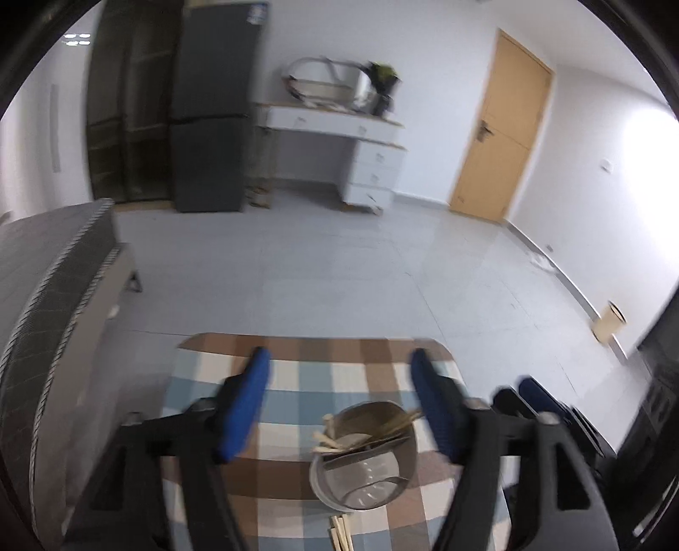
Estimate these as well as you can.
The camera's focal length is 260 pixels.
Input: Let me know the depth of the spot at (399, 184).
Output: Its depth is about 219.2 cm.
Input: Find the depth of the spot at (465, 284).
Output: Roughly 143.8 cm from the viewpoint.
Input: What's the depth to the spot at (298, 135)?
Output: Roughly 175.1 cm.
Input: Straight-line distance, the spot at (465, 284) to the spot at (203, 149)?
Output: About 175.1 cm.
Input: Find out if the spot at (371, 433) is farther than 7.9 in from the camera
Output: Yes.
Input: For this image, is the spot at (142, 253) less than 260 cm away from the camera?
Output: Yes.
